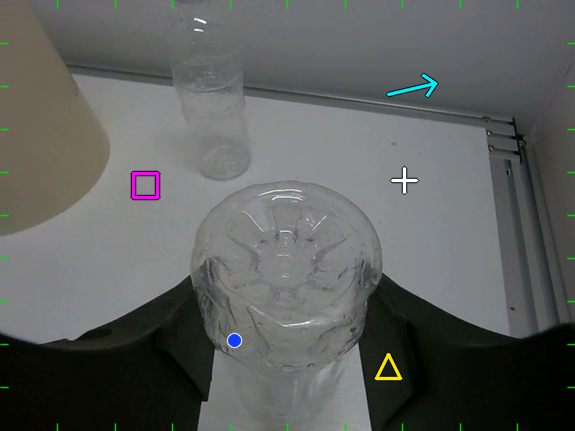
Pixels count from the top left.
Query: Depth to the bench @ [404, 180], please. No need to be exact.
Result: approx. 0.40 m
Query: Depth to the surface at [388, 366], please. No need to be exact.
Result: approx. 0.09 m
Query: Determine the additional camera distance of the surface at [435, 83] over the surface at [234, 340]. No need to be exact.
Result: approx. 0.38 m
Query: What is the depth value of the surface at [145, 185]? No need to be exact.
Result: approx. 0.40 m
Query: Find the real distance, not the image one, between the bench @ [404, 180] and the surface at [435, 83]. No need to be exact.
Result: approx. 0.19 m
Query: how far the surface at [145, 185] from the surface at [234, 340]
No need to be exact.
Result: approx. 0.34 m
